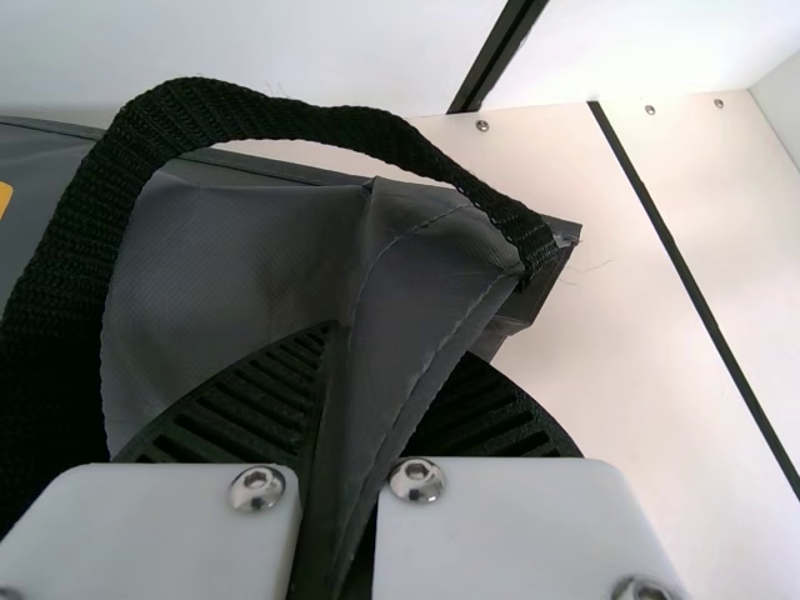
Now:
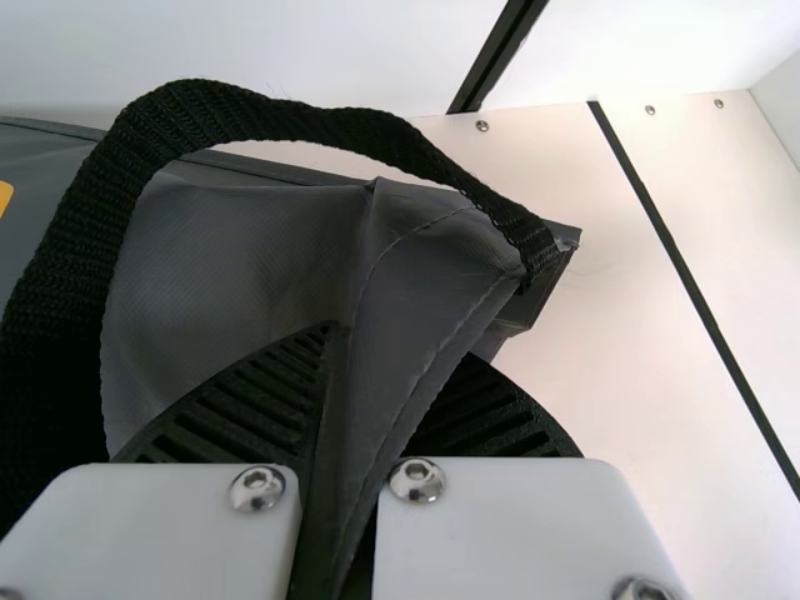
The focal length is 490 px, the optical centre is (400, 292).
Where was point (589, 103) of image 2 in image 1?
[589, 102]
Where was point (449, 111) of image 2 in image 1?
[449, 111]
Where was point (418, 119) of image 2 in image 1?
[417, 118]
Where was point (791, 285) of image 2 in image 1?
[791, 285]
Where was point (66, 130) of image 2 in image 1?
[67, 128]
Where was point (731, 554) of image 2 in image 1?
[731, 553]
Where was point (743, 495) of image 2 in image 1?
[742, 494]
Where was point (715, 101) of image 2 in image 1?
[715, 101]
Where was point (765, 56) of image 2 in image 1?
[765, 56]
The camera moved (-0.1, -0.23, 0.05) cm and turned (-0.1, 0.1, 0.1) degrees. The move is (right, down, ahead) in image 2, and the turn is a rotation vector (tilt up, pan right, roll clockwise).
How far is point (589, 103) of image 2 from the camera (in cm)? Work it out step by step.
Match in image 1: (589, 102)
Lens distortion: small
Corrected for the turn = (589, 102) rotated by (0.1, -0.1, -0.1) degrees = (588, 101)
Parallax in y = 101 − 103 = -2 px, too small to triangulate
Depth by eye ≈ 57.9 cm
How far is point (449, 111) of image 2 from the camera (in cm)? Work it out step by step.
Match in image 1: (449, 111)
Lens distortion: small
Corrected for the turn = (449, 111) rotated by (0.1, -0.1, -0.1) degrees = (448, 110)
Parallax in x = 448 − 449 = -1 px, too small to triangulate
Depth by eye ≈ 50.2 cm
